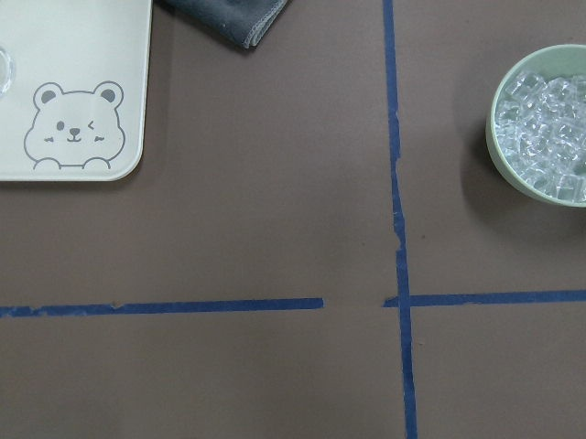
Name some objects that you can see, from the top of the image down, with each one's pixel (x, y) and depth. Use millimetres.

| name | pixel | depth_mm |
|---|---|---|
| light green bowl | [560, 60] | 352 |
| clear round object | [6, 61] | 432 |
| white bear tray | [73, 73] | 428 |
| blue tape strip | [402, 271] | 384 |
| blue tape strip | [562, 295] | 373 |
| blue tape strip | [302, 304] | 385 |

